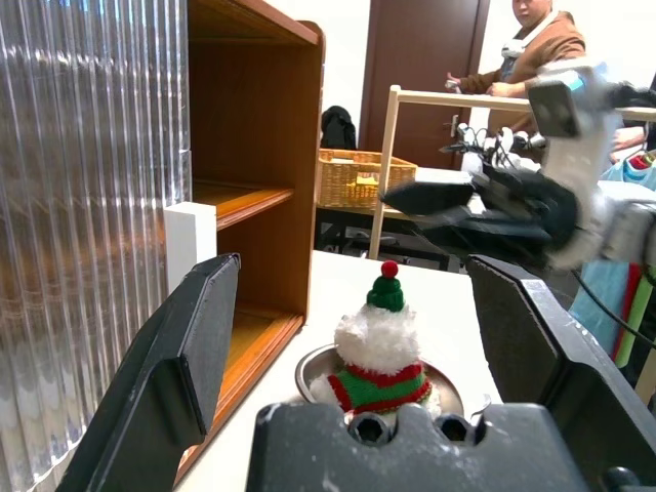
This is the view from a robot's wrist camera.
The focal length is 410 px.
1. Checking: how far is pixel <579, 263> from pixel <138, 127>? Give it in cm. Digits only.
29.9
2. dist pixel <241, 51> to the wicker basket at <364, 176>? Give it in cm. Digits only.
68.9
3. Pixel <241, 51> or the wicker basket at <364, 176>, which one's closer?
pixel <241, 51>
4. What's the depth to pixel <145, 127>? Give it in cm. Digits only.
21.5
5. Distance to pixel <388, 336> exceeds distance to pixel <579, 263> by how much? Give it in cm. Digits only.
4.4
6. Depth check: is pixel <543, 251> in front of pixel <138, 127> from the camera's point of view?
no
7. Is pixel <311, 386> more than 16 centimetres from where the picture was taken?
yes
